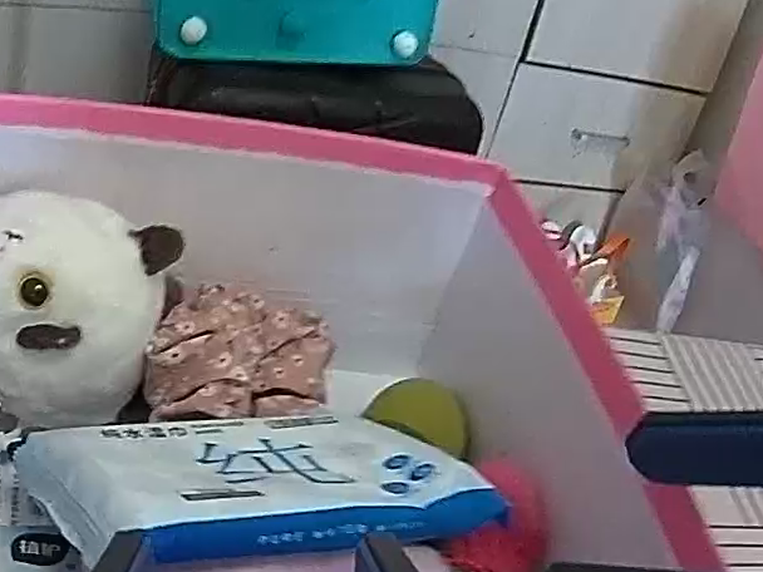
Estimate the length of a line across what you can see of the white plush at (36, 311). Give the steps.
Actual size ~ 7.2 cm
Endpoints: (2, 411), (76, 197)
Size in the image = sqrt((76 - 2)**2 + (411 - 197)**2) = 226 px
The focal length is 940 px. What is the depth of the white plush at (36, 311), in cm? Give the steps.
Depth = focal length * actual size / size in the image = 940 * 7.2 / 226 = 29.9 cm
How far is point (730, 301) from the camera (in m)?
1.20
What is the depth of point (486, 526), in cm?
26.3
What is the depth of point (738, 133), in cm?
108.4
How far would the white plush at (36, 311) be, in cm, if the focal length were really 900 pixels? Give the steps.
Depth = focal length * actual size / size in the image = 900 * 7.2 / 226 = 28.7 cm
